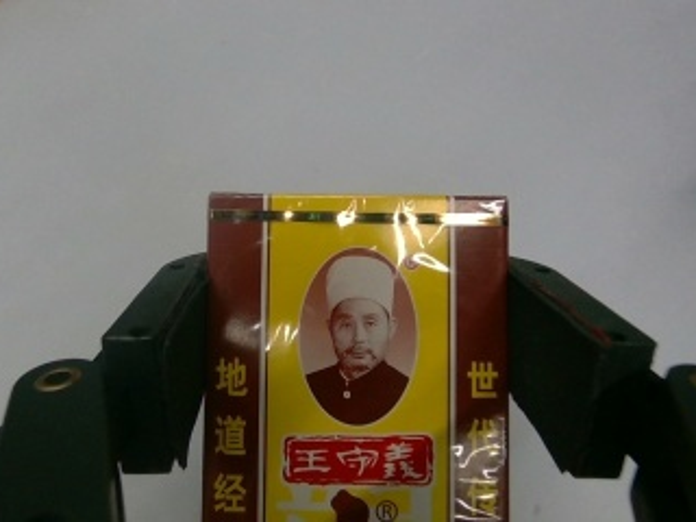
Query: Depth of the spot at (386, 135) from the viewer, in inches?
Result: Close to 7.7 inches.
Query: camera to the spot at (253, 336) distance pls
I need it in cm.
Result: The depth is 8.7 centimeters.
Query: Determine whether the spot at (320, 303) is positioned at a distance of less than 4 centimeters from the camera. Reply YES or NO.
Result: NO
